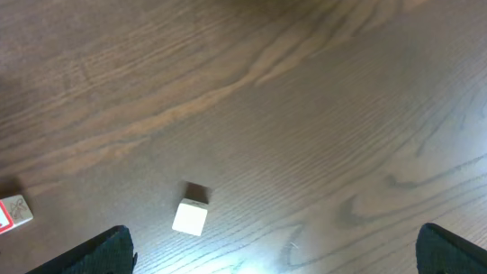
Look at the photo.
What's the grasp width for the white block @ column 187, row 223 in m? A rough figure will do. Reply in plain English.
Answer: I'd estimate 0.03 m.
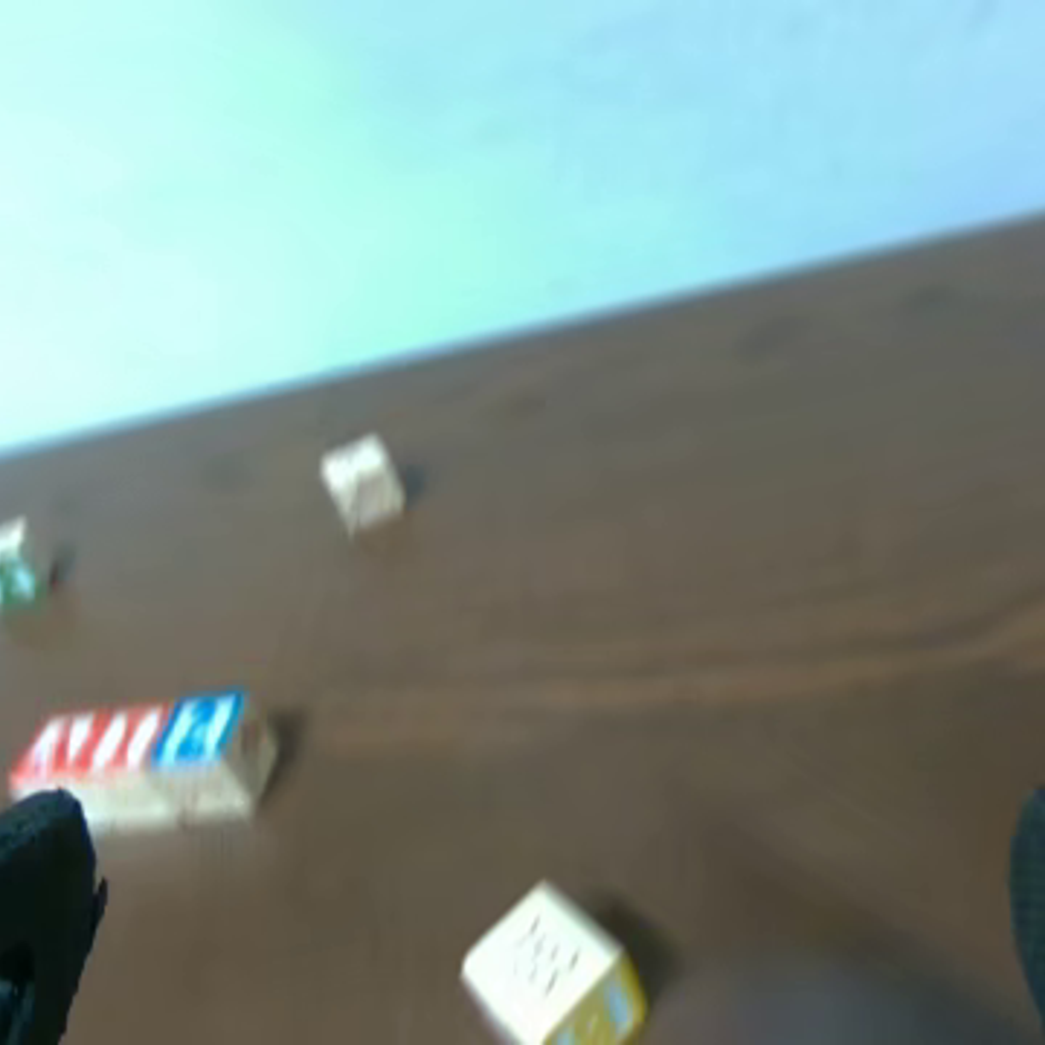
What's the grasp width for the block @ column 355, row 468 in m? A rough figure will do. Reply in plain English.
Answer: I'd estimate 0.03 m.
